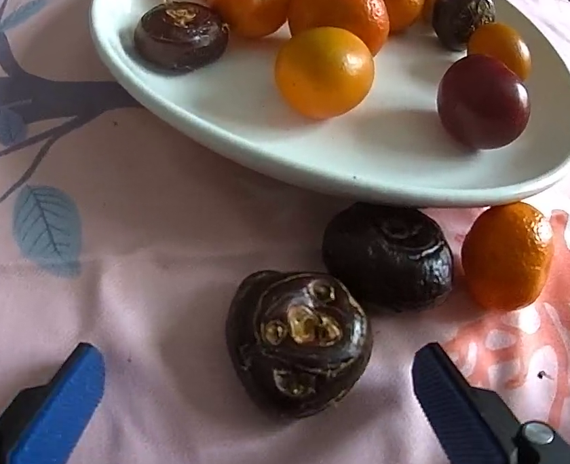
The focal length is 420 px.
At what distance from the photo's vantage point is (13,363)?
0.347 feet

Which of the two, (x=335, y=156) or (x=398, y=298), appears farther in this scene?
(x=335, y=156)

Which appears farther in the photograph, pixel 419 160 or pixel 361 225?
pixel 419 160

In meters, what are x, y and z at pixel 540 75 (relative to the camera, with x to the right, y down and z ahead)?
(0.148, -0.089, 0.195)

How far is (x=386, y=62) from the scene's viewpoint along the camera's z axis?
19.9 centimetres

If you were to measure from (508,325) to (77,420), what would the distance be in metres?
0.143

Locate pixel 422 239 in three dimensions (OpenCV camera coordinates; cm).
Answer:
(4.3, 0.2, 12.6)

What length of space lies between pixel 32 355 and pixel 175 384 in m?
0.047

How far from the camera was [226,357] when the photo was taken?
119 millimetres

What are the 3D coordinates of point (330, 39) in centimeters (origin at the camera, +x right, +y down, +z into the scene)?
(1.8, -7.2, 14.3)

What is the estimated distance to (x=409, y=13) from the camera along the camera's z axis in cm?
19.7

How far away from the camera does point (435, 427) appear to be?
3.88 inches

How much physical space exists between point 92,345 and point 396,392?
91 millimetres

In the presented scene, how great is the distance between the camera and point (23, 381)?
0.104m

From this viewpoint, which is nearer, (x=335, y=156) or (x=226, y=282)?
(x=226, y=282)

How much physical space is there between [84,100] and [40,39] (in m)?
0.074

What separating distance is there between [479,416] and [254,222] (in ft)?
0.314

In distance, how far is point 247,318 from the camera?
10.9 centimetres

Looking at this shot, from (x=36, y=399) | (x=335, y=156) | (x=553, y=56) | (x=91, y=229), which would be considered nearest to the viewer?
(x=36, y=399)

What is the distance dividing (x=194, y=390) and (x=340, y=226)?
0.066 metres

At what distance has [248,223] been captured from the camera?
0.144 metres

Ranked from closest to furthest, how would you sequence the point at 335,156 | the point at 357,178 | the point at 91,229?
the point at 357,178 → the point at 91,229 → the point at 335,156

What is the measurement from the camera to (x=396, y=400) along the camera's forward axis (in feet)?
0.388
